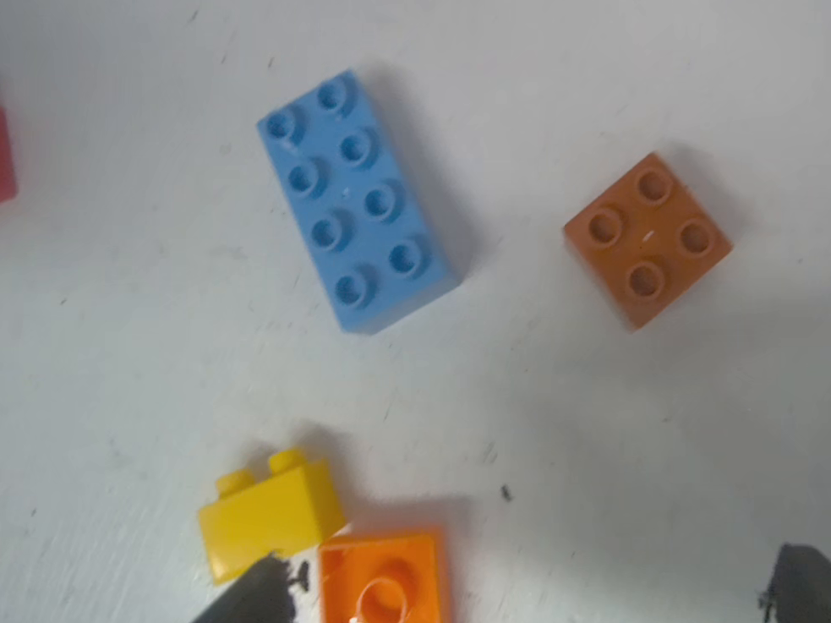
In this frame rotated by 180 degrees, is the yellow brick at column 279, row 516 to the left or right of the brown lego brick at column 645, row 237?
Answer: right
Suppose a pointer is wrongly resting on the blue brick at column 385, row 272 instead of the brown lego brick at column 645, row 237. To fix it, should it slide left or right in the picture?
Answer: right
